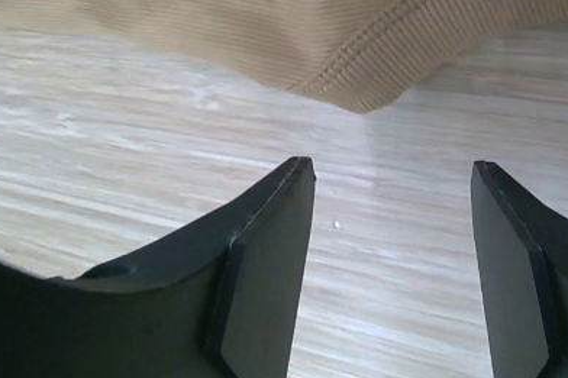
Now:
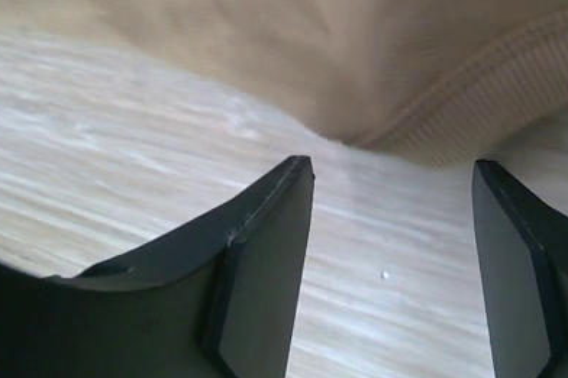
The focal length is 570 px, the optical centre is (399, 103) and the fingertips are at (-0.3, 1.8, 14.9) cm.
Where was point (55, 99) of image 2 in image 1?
[39, 91]
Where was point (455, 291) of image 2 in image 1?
[397, 233]
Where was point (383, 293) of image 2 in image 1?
[335, 242]
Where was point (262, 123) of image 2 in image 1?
[225, 95]
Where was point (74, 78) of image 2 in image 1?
[56, 70]
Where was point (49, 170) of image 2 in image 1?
[34, 160]
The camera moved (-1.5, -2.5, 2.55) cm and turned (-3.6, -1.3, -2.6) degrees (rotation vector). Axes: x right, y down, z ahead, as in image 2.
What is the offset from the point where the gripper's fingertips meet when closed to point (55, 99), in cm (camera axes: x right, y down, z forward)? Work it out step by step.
Same point in image 1: (39, 91)
Lens distortion: small
Without the rotation = (39, 91) rotated by (3.6, 1.3, 2.6) degrees = (57, 40)
Parallax in y = 40 − 99 = -59 px
Pixels from centre = 40 − 103 = -63 px
Depth = (focal length × move down − pixels from centre × move ahead) ÷ parallax = (570 × (-2.5) − (-63) × 2.55) ÷ (-59) = (-1425 − (-160.65)) ÷ (-59) = -1264.35 ÷ (-59) = 21.4 cm
Right of the camera ≈ -13.1 cm
Down from the camera ≈ -0.2 cm
Offset = (right, down, depth) − fingertips = (-13.1, -0.2, 21.4) − (-0.3, 1.8, 14.9) = (-12.8, -2.0, 6.5) cm
Between the fingers? no
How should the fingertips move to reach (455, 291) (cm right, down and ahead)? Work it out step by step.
Same point in image 1: (397, 233)
Lens distortion: small
Without the rotation = (397, 233) rotated by (3.6, 1.3, 2.6) degrees = (405, 196)
Parallax in y = 196 − 291 = -95 px
Pixels from centre = 196 − 103 = 93 px
Depth = (focal length × move down − pixels from centre × move ahead) ÷ parallax = (570 × (-2.5) − 93 × 2.55) ÷ (-95) = (-1425 − 237.15) ÷ (-95) = -1662.15 ÷ (-95) = 17.5 cm
Right of the camera = (x − centre x) × depth ÷ focal length = (455 − 399) × 17.5 ÷ 570 = 1.7 cm
Down from the camera = (y − centre y) × depth ÷ focal length = (291 − 103) × 17.5 ÷ 570 = 5.8 cm
Offset = (right, down, depth) − fingertips = (1.7, 5.8, 17.5) − (-0.3, 1.8, 14.9) = (2.0, 4.0, 2.6) cm
Between the fingers? no
